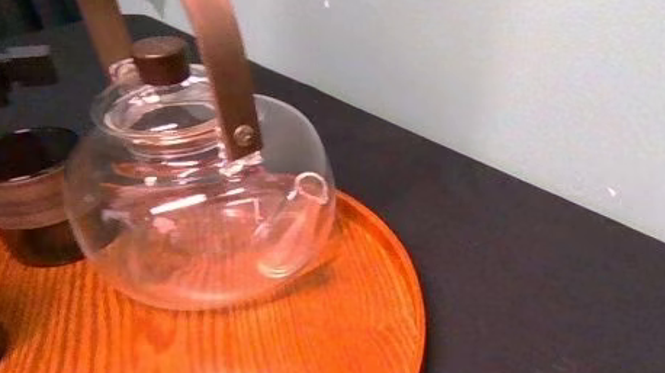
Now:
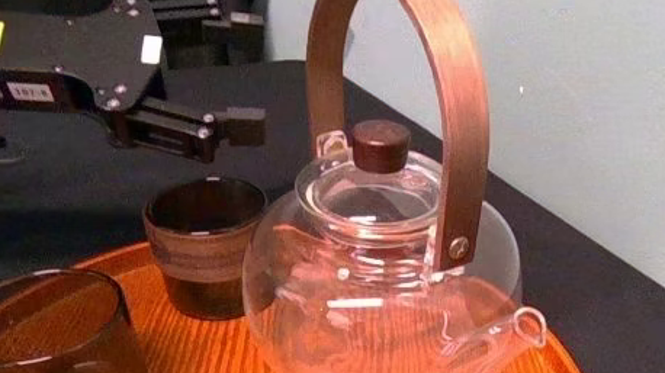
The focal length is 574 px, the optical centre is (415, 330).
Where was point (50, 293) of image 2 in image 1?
out of view
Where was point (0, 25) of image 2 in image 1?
out of view
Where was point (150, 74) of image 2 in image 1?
out of view
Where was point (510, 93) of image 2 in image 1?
[318, 8]
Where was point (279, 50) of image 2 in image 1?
hidden
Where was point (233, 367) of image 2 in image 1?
[84, 301]
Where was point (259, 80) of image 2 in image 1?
[75, 38]
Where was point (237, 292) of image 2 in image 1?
[74, 232]
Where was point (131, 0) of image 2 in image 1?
out of view
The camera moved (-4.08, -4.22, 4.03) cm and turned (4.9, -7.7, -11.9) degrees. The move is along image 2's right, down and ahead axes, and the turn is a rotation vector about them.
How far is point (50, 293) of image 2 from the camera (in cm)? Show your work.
Match in image 1: out of view, so can't triangulate
Depth by eye ~ 27.0 cm
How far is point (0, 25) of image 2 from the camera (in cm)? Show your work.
Match in image 1: out of view, so can't triangulate
Depth by eye ~ 28.2 cm
